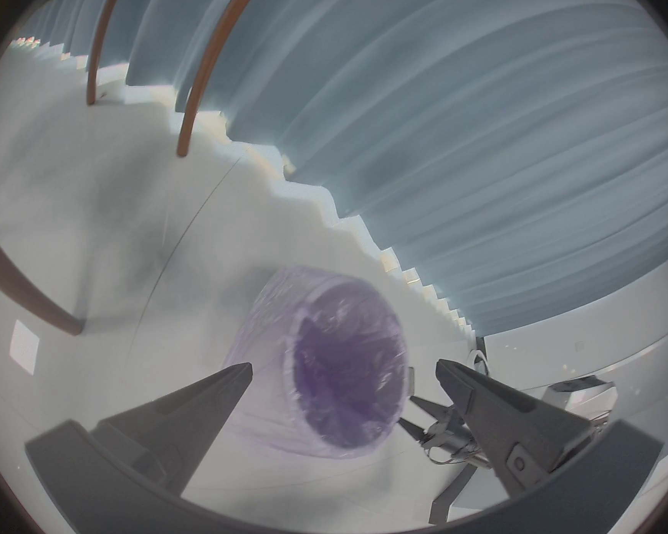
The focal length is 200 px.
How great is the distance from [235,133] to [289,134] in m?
0.15

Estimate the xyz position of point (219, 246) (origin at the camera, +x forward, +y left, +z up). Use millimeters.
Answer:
(395, 247, 44)

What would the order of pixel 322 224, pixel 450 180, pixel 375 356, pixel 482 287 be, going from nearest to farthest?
1. pixel 375 356
2. pixel 450 180
3. pixel 322 224
4. pixel 482 287

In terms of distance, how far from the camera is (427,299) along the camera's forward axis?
1.04 m

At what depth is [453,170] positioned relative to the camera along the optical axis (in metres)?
0.48

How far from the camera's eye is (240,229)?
0.45 meters

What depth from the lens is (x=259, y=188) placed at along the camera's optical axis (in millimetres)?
528

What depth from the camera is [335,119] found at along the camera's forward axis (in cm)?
39.8

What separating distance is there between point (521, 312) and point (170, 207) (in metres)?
1.87

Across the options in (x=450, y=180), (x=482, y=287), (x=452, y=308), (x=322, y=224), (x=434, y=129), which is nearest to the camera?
(x=434, y=129)

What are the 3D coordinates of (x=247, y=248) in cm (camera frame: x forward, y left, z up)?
(44.3, 20.3, 4.3)

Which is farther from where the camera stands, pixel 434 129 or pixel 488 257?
pixel 488 257

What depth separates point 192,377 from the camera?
275 millimetres

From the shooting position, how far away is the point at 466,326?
1.47 m

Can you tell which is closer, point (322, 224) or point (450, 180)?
point (450, 180)

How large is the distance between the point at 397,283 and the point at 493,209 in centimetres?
50.0

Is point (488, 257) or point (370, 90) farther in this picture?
point (488, 257)

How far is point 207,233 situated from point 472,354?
1.86 m

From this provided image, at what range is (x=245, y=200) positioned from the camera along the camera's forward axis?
0.48 meters

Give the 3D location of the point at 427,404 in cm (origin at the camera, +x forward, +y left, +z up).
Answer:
(25.8, -14.8, -21.9)

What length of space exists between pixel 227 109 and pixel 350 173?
39.7 centimetres

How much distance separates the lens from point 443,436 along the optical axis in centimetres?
22.0

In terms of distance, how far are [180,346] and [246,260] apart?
22.5 centimetres
